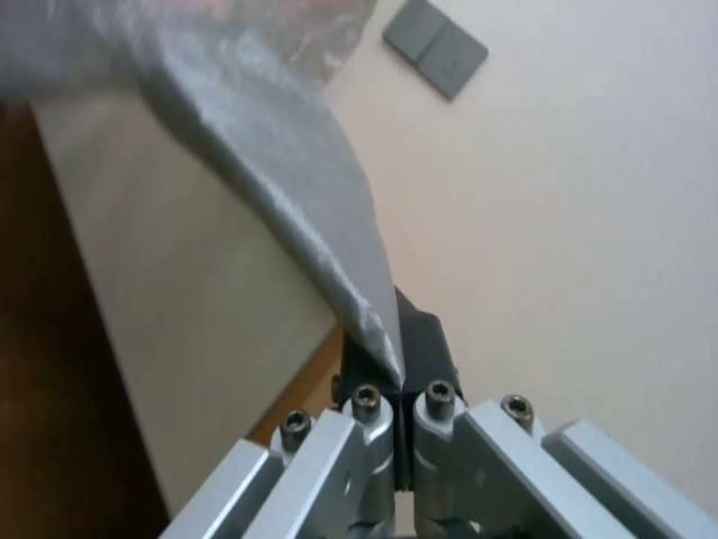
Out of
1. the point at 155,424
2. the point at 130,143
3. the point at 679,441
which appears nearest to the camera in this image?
the point at 155,424

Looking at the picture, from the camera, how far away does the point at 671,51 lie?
1.660 feet

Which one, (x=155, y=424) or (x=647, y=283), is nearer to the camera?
(x=155, y=424)

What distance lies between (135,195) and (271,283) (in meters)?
0.140

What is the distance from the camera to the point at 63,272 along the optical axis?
1.576 ft

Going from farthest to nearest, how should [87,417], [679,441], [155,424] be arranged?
[87,417] → [679,441] → [155,424]

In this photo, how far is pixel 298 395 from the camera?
205mm

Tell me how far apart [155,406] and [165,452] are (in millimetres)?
24

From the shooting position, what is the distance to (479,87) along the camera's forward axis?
0.583 metres

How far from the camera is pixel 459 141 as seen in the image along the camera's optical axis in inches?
22.58

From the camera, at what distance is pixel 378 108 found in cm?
63.4

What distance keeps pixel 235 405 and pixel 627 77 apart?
0.612 metres

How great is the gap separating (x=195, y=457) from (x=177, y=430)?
0.019 meters

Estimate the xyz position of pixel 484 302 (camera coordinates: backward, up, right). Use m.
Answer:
(-0.506, -0.033, 0.174)

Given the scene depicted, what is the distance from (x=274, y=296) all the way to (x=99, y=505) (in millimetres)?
382

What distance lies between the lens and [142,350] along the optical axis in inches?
9.60

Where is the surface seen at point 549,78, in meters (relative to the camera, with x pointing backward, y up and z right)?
(-0.551, 0.221, 0.291)

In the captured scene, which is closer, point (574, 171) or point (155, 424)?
point (155, 424)

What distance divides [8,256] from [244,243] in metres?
0.397

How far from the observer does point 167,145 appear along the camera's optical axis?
277 millimetres

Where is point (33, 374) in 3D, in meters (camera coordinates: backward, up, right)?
(-0.453, -0.099, -0.412)

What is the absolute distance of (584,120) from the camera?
0.521 meters

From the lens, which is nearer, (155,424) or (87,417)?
(155,424)
